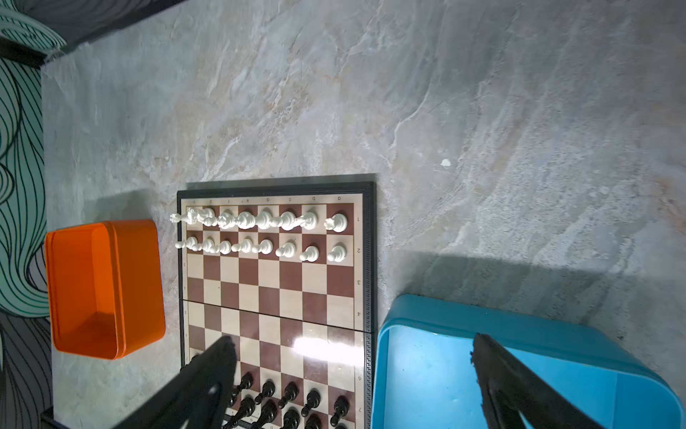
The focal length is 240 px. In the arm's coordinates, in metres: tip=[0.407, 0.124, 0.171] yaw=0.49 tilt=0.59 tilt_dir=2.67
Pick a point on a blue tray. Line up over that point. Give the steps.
Blue tray: at (427, 390)
Where the gripper would land: (406, 264)
Gap right in the picture ≈ 0.020 m
Gap up in the picture ≈ -0.117 m
Picture right, in the arm's axes = (cos(yaw), sin(yaw)) = (cos(0.49), sin(0.49)) = (0.882, 0.471)
Picture up, in the arm's axes = (-sin(yaw), cos(yaw)) = (-0.471, 0.882)
Move = gap right × picture right + gap up × picture up = 0.020 × (0.882, 0.471) + (-0.117) × (-0.471, 0.882) = (0.073, -0.094) m
New position = tip + move = (0.407, 0.124) + (0.073, -0.094) = (0.480, 0.030) m
Length of the move = √(0.073² + (-0.094)²) = 0.119 m
Lined up before the move (within 0.02 m)? 0.119 ≥ 0.02, so no
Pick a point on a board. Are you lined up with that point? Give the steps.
Board: at (294, 310)
Where the gripper would land: (406, 264)
Gap right in the picture ≈ -0.126 m
Gap up in the picture ≈ -0.056 m
Picture right, in the arm's axes = (cos(yaw), sin(yaw)) = (cos(0.49), sin(0.49)) = (0.882, 0.471)
Picture up, in the arm's axes = (-sin(yaw), cos(yaw)) = (-0.471, 0.882)
Move = gap right × picture right + gap up × picture up = -0.126 × (0.882, 0.471) + (-0.056) × (-0.471, 0.882) = (-0.085, -0.109) m
New position = tip + move = (0.407, 0.124) + (-0.085, -0.109) = (0.322, 0.015) m
Length of the move = √((-0.085)² + (-0.109)²) = 0.138 m
Lined up (within 0.02 m)? 0.138 ≥ 0.02, so no
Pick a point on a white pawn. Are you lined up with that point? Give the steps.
White pawn: at (311, 254)
Where the gripper would land: (406, 264)
Gap right in the picture ≈ -0.100 m
Gap up in the picture ≈ 0.008 m
Picture right, in the arm's axes = (cos(yaw), sin(yaw)) = (cos(0.49), sin(0.49)) = (0.882, 0.471)
Picture up, in the arm's axes = (-sin(yaw), cos(yaw)) = (-0.471, 0.882)
Move = gap right × picture right + gap up × picture up = -0.100 × (0.882, 0.471) + 0.008 × (-0.471, 0.882) = (-0.092, -0.040) m
New position = tip + move = (0.407, 0.124) + (-0.092, -0.040) = (0.315, 0.084) m
Length of the move = √((-0.092)² + (-0.040)²) = 0.100 m
Lined up (within 0.02 m)? 0.100 ≥ 0.02, so no
